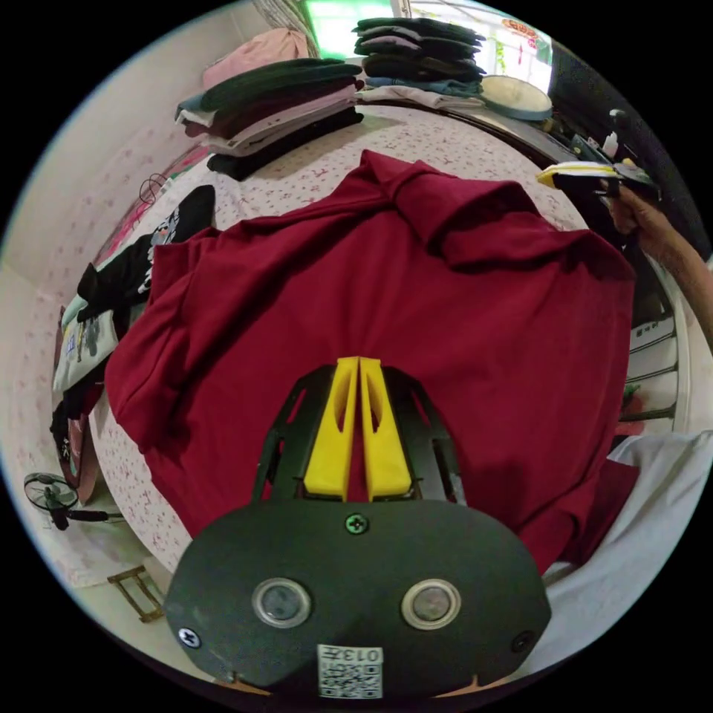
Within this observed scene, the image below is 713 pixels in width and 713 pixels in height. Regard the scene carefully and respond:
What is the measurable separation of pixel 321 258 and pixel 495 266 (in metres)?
0.189

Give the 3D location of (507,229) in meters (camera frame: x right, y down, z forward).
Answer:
(0.165, -0.148, 0.169)

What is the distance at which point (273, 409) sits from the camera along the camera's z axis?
0.603 feet

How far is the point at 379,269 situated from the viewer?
0.199 metres

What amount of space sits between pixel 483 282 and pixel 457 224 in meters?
0.065

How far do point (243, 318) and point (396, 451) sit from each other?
215 mm

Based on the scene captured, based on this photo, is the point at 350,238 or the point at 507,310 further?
the point at 350,238

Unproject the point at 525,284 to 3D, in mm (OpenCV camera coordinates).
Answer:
(174, -82, 169)

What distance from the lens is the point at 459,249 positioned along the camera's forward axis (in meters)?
0.176

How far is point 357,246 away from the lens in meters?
0.210

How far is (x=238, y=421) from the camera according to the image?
184 mm

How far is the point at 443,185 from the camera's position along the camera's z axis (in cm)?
15.9

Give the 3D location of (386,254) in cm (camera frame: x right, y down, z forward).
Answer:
(2.8, -11.3, 20.1)

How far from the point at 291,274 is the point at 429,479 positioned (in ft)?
0.741

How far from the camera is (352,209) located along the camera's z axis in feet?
0.695

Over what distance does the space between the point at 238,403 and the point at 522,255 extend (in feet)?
1.102

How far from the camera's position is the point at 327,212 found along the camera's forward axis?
21.2cm

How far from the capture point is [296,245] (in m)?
0.201

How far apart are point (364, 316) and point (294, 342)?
0.072 metres
